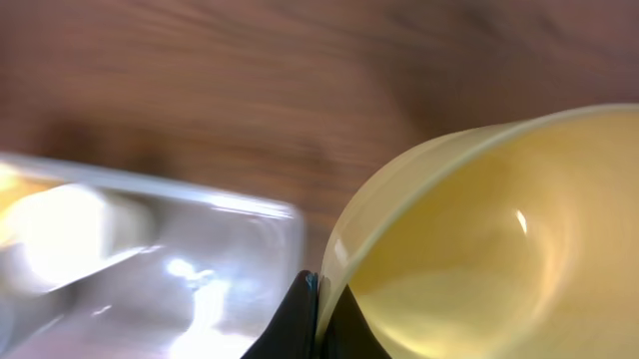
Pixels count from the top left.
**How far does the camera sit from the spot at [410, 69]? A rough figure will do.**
approximately 37 centimetres

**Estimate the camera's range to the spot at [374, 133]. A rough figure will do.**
approximately 36 centimetres

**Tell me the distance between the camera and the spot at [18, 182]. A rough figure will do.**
approximately 27 centimetres

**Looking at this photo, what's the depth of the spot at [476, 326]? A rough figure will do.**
approximately 14 centimetres

